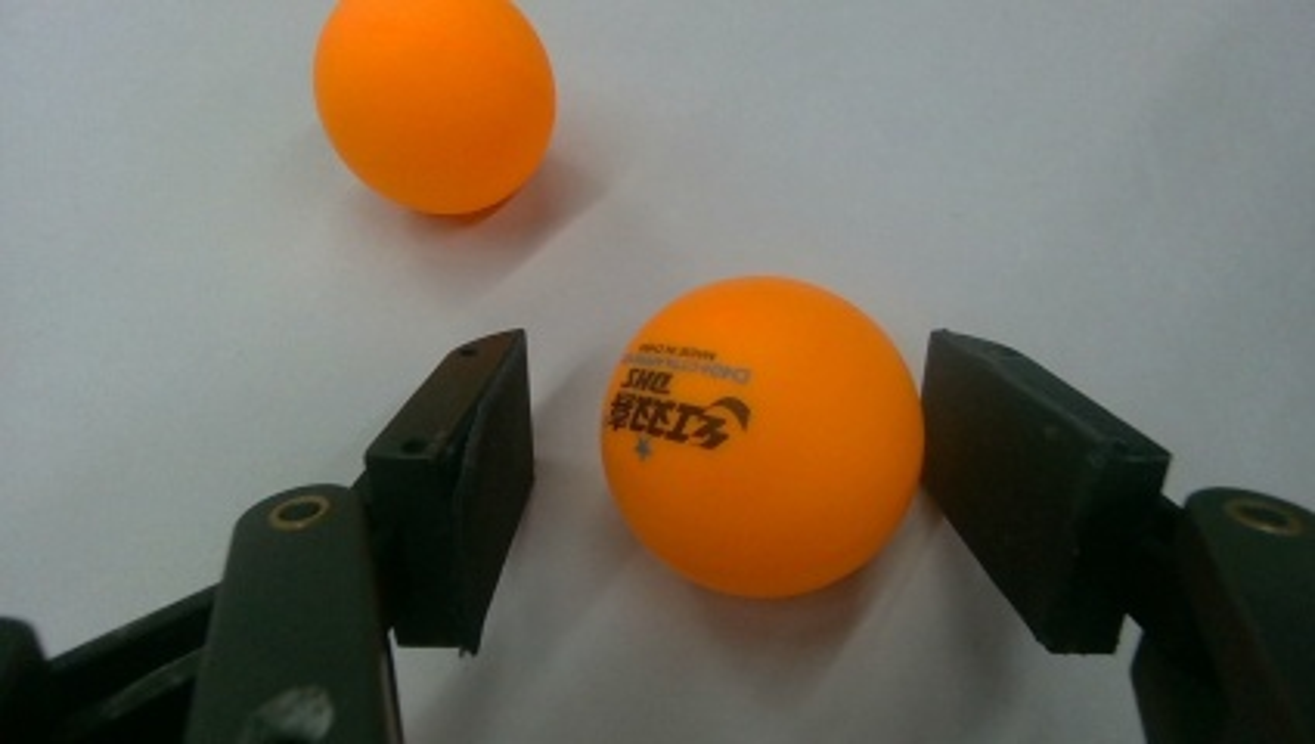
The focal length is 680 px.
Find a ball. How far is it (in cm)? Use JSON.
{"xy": [764, 410], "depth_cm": 6.3}
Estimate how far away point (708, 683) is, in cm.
9.1
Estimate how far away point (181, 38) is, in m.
0.158
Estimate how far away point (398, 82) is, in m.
0.103
